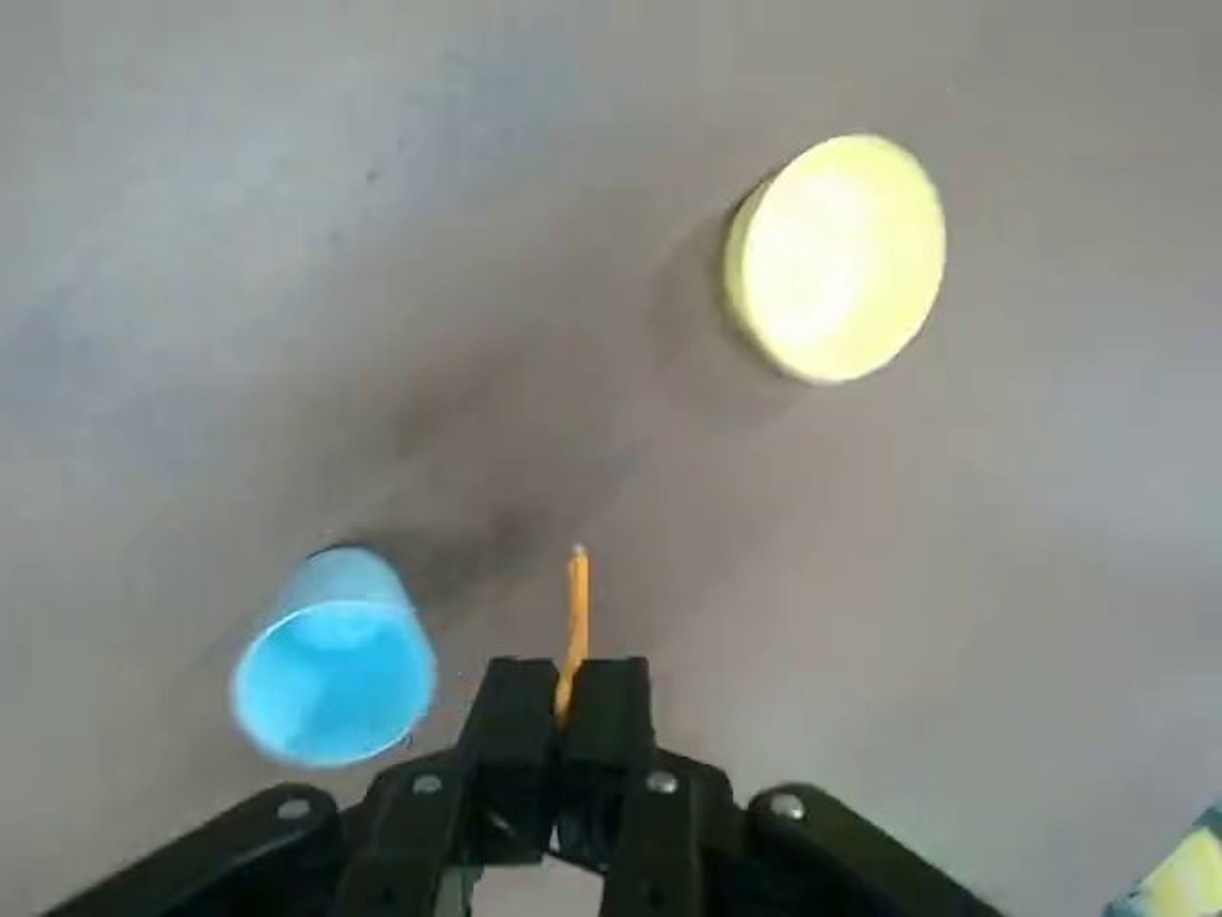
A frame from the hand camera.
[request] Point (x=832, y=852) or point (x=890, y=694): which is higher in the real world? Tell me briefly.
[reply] Of point (x=832, y=852) and point (x=890, y=694), point (x=832, y=852) is higher.
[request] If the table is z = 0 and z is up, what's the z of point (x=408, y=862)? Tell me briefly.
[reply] Point (x=408, y=862) is 30 cm above the table.
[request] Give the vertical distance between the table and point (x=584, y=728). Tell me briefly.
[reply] Point (x=584, y=728) is 27 cm above the table.
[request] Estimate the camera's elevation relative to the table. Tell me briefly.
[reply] The camera is 37 cm above the table.
